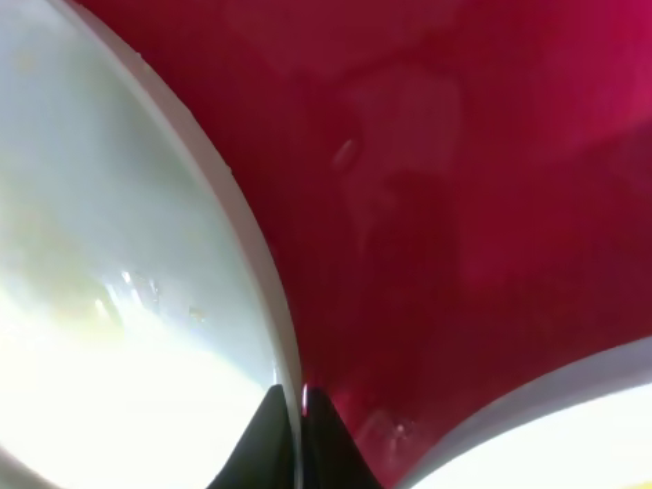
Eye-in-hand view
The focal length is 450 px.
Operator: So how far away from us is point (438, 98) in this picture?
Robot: 3.0 inches
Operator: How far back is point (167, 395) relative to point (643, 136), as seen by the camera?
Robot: 1.8 inches
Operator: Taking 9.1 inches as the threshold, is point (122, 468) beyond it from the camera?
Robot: no
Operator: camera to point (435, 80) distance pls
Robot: 3.0 inches
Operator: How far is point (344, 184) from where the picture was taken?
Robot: 3.4 inches
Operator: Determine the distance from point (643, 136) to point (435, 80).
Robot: 1.2 inches
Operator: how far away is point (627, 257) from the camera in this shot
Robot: 2.9 inches
